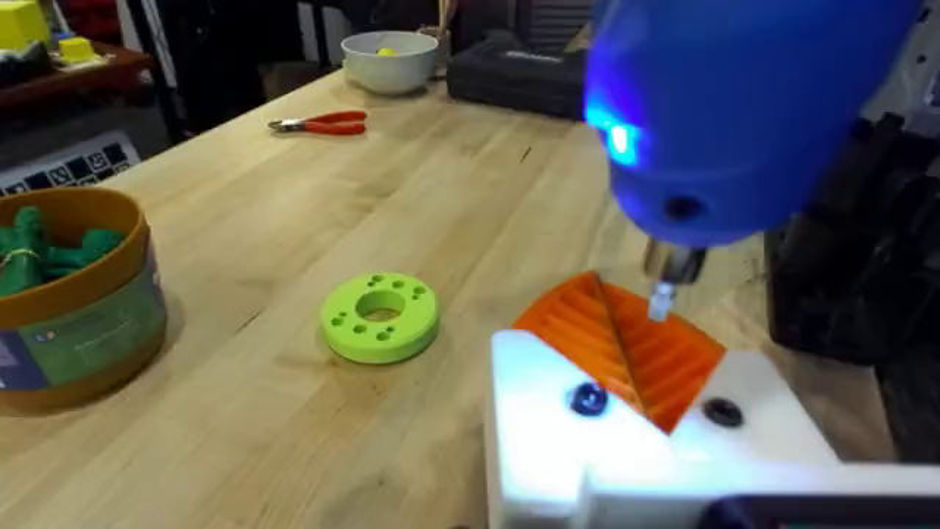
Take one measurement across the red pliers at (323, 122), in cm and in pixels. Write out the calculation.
Actual size ≈ 12.6 cm
Edge pixels: (270, 122), (363, 122)
Size in the image = 363 - 270 = 93 px
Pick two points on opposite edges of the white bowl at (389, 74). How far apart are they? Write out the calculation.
Actual size ≈ 13.7 cm
Edge pixels: (344, 63), (434, 63)
Size in the image = 434 - 344 = 90 px
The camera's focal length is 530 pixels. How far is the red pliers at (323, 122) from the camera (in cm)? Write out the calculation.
Depth = focal length * actual size / size in the image = 530 * 12.6 / 93 = 71.8 cm
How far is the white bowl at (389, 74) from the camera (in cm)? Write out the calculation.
Depth = focal length * actual size / size in the image = 530 * 13.7 / 90 = 80.7 cm
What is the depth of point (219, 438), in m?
0.334
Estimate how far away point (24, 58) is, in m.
1.177
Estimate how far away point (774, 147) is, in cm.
8.0
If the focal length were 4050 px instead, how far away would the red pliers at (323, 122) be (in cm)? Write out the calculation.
Depth = focal length * actual size / size in the image = 4050 * 12.6 / 93 = 548.7 cm
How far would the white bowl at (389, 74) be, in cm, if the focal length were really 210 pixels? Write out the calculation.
Depth = focal length * actual size / size in the image = 210 * 13.7 / 90 = 32.0 cm
